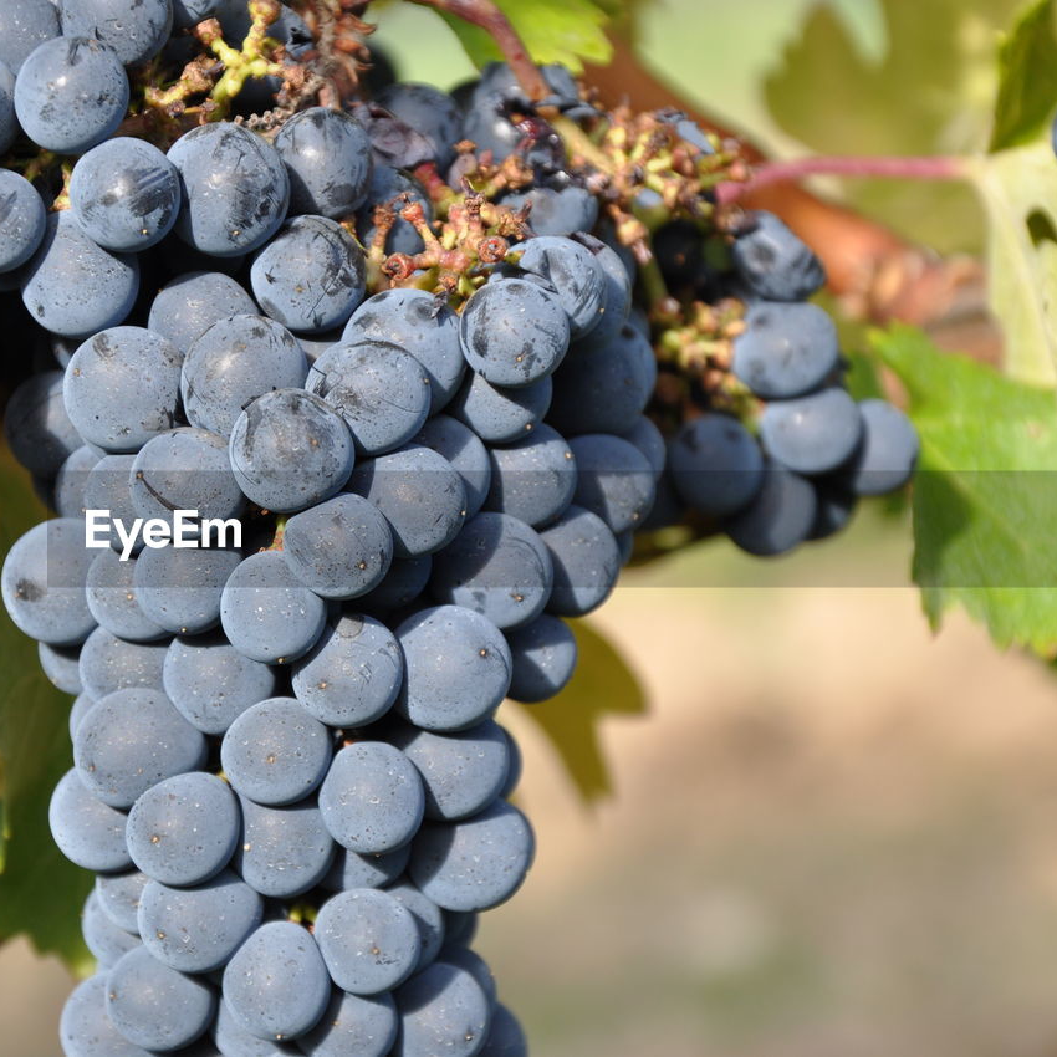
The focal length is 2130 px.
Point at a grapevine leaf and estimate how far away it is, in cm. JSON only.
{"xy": [25, 756], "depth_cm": 24.1}
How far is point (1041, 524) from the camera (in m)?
0.267
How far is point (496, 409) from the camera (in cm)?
20.0
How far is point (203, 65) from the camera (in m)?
0.200
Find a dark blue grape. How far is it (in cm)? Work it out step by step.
Position in the image: (229, 188)
Endpoints: (218, 121), (239, 255)
Size in the image = sqrt((239 - 218)**2 + (255 - 121)**2) = 136 px
True size ~ 1.2 cm
Depth = focal length * true size / size in the image = 2130 * 1.2 / 136 = 18.8 cm
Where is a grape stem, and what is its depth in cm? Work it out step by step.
Position in the image: (844, 169)
Endpoints: (718, 185), (963, 163)
Size in the image = sqrt((963 - 718)**2 + (185 - 163)**2) = 246 px
True size ~ 3.2 cm
Depth = focal length * true size / size in the image = 2130 * 3.2 / 246 = 27.7 cm
